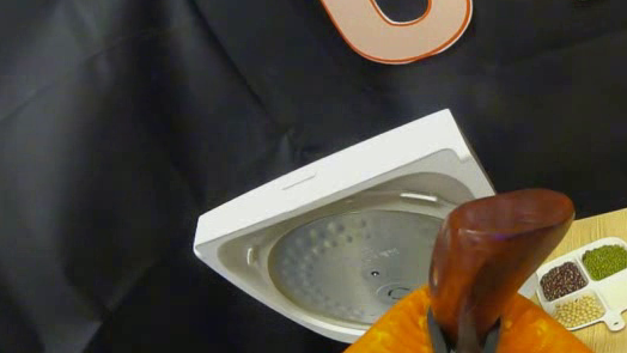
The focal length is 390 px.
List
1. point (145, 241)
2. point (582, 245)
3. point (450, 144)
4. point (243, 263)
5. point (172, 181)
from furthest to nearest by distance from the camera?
1. point (172, 181)
2. point (145, 241)
3. point (582, 245)
4. point (243, 263)
5. point (450, 144)

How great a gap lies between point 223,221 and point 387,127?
23.43 inches

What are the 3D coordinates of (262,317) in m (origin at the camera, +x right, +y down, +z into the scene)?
(-0.133, 0.339, 0.770)

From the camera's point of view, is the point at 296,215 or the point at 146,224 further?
the point at 146,224

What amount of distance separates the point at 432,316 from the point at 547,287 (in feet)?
1.68

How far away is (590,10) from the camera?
401mm

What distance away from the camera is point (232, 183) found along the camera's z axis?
2.689 feet

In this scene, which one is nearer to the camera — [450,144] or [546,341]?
[546,341]

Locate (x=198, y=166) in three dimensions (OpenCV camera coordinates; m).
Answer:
(-0.245, -0.013, 0.776)

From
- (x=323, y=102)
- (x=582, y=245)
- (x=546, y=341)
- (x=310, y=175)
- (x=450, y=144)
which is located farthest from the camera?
(x=323, y=102)

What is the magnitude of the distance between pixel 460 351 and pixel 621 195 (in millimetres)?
717

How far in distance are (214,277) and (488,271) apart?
0.73 metres

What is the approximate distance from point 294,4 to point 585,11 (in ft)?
1.87

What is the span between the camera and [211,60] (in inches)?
33.37

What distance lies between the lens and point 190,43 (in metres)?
0.82

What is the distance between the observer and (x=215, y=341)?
0.69 m

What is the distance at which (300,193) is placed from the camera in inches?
9.49

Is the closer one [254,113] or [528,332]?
[528,332]

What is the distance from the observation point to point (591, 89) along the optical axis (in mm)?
480

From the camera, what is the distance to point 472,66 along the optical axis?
1.913ft

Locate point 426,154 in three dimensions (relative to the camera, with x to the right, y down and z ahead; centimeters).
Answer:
(6.0, -1.3, 19.6)

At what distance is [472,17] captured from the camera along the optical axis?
525 millimetres

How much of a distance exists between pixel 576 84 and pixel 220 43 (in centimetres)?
78.6
